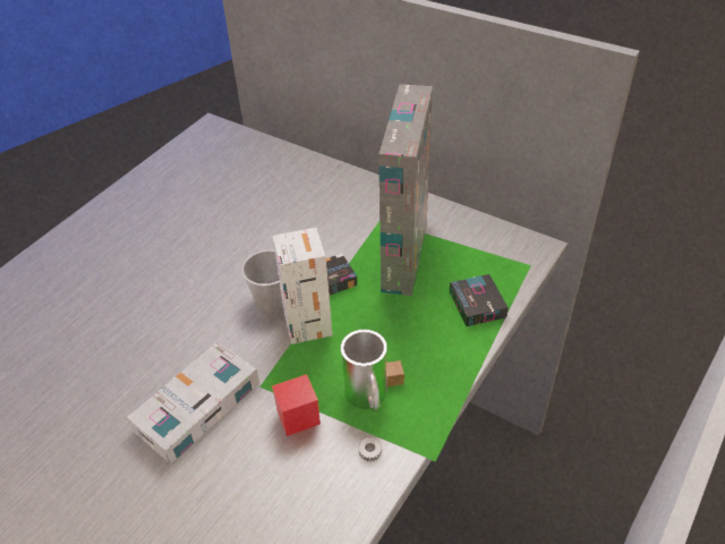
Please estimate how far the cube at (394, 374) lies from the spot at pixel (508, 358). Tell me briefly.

810 mm

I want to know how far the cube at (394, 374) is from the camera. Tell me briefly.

1159 mm, roughly.

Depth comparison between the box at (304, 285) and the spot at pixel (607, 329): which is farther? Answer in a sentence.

The farther one is the spot at pixel (607, 329).

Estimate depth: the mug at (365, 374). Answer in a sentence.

The camera is 1086 mm from the mug at (365, 374).

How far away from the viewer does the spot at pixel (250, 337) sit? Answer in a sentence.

The depth is 1256 mm.

